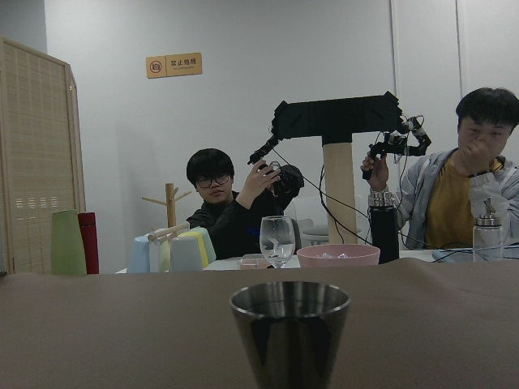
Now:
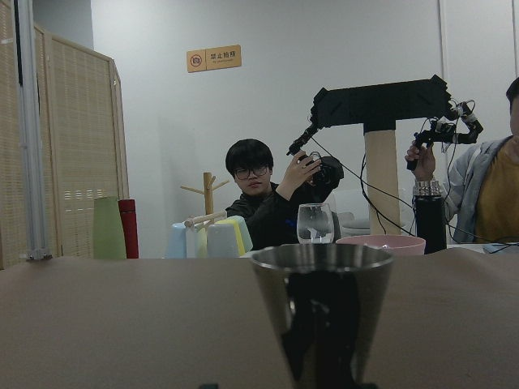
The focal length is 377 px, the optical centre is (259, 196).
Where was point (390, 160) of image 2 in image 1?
[347, 172]
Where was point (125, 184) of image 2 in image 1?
[81, 192]
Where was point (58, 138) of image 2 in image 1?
[10, 145]
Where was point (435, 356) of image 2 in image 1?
[388, 366]
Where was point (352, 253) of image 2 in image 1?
[316, 290]
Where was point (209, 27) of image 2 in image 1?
[169, 33]
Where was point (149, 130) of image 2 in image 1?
[107, 137]
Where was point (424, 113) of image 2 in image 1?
[378, 127]
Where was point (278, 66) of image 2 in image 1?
[239, 75]
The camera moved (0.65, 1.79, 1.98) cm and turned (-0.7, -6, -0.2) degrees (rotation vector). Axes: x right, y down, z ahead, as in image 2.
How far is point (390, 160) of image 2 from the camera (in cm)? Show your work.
In image 1: (347, 172)
Lens distortion: small
With the camera's turn undone = (347, 172) rotated by (0.7, 6, 0.2) degrees = (390, 167)
Parallax in y = 167 − 160 = 7 px, too small to triangulate
Estimated depth ≈ 122.8 cm
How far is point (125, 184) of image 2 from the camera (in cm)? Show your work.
In image 1: (81, 192)
Lens distortion: small
With the camera's turn undone = (81, 192) rotated by (0.7, 6, 0.2) degrees = (127, 187)
Parallax in y = 187 − 184 = 3 px, too small to triangulate
Estimated depth ≈ 207.5 cm
